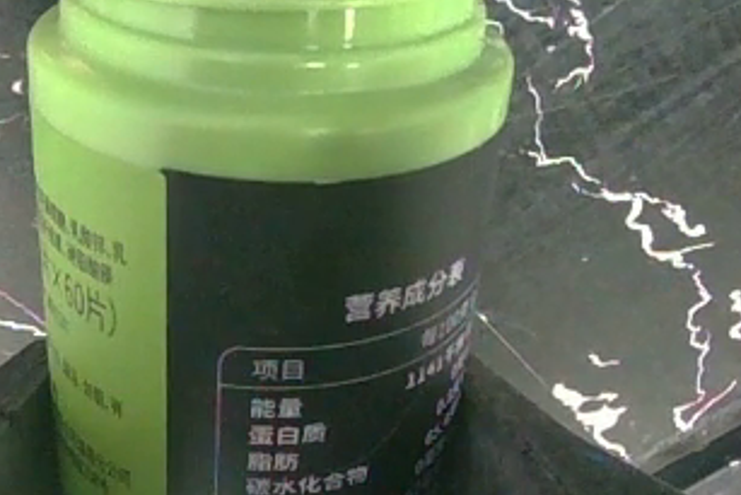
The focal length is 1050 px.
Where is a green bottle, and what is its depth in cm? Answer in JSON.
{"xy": [266, 47], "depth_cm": 8.8}
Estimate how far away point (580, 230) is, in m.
0.21
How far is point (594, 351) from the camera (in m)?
0.24
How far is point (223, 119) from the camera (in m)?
0.09
